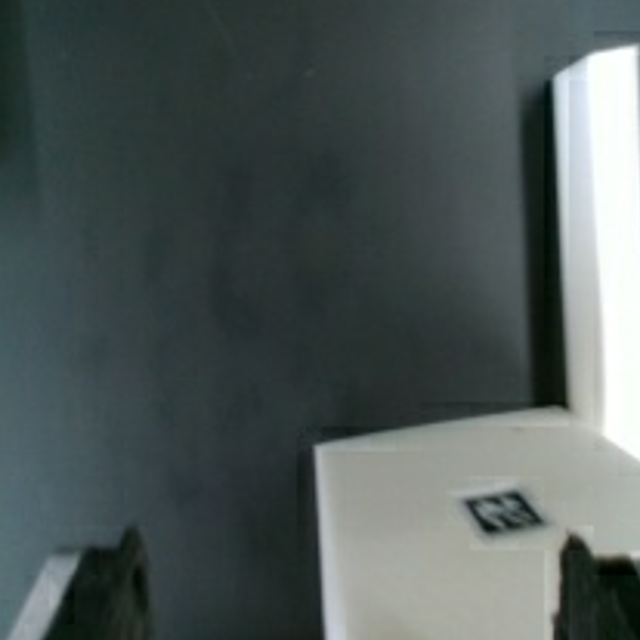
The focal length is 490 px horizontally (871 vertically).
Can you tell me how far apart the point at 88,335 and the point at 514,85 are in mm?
209

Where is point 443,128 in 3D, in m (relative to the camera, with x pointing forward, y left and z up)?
(0.230, -0.058, 0.051)

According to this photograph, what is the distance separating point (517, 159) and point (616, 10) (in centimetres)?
6.2

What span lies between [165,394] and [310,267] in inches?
2.96

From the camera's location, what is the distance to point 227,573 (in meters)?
0.234

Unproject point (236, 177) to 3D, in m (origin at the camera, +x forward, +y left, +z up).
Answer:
(0.226, 0.038, 0.037)

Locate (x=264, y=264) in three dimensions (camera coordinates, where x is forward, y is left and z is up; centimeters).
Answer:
(22.8, 2.6, 1.5)

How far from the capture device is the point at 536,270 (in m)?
0.235

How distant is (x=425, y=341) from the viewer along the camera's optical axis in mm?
234

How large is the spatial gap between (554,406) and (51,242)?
0.241 metres

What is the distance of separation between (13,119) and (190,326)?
0.303 feet

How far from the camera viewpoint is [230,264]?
22.7 cm

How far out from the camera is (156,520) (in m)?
0.230

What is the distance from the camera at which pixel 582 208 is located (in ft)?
0.708

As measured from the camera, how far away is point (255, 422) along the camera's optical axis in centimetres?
23.1

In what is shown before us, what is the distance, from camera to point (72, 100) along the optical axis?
0.221 metres

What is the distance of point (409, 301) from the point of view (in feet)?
0.763

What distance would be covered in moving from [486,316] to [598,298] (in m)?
0.047
